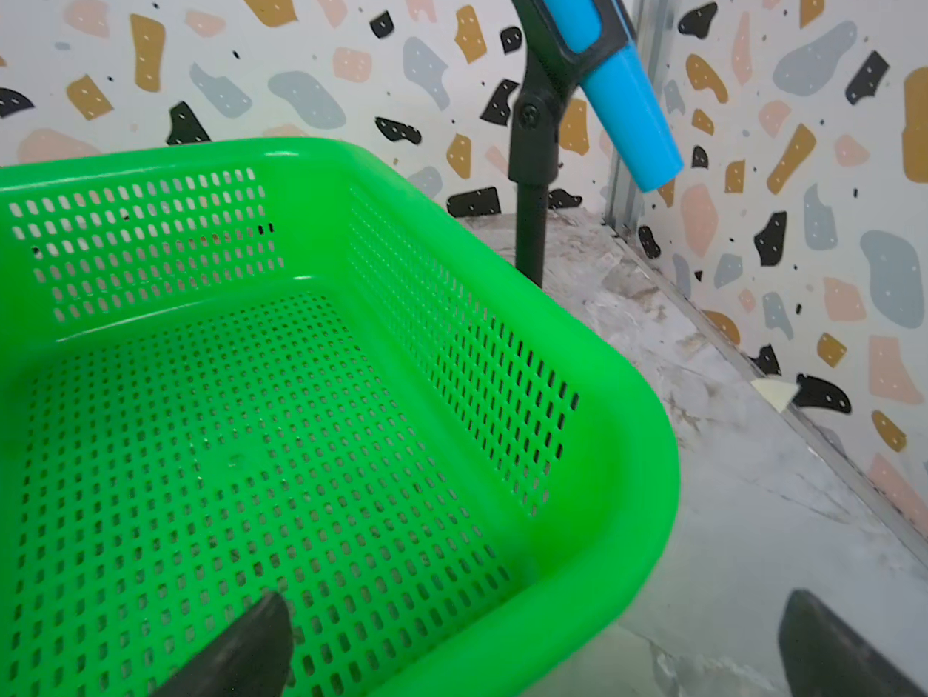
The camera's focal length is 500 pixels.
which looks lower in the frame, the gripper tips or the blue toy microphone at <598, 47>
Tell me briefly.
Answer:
The gripper tips are lower in the frame.
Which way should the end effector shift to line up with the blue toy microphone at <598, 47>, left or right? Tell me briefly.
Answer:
Going by the photo, right.
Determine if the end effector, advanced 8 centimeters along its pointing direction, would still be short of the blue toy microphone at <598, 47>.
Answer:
Yes.
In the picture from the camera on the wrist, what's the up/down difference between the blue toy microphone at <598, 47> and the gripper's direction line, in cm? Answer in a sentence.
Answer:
I'd say 9.4 centimeters up.
